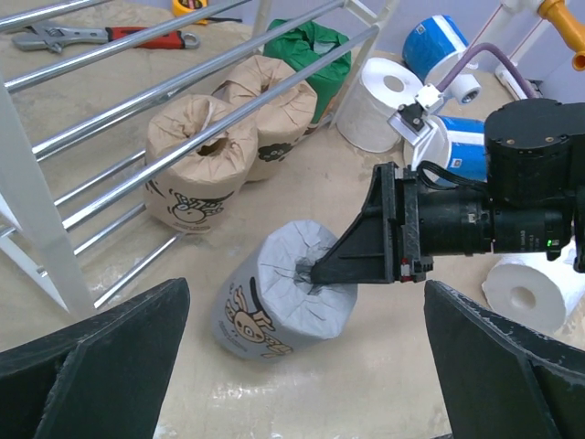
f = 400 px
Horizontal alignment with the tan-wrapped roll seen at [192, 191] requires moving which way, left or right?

left

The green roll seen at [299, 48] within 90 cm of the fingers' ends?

yes

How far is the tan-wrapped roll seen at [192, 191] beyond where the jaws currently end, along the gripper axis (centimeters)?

about 18.7 cm

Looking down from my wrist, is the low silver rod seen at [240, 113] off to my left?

yes

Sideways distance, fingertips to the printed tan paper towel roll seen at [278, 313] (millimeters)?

30 mm left

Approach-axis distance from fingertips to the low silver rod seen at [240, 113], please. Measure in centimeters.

about 22.2 cm

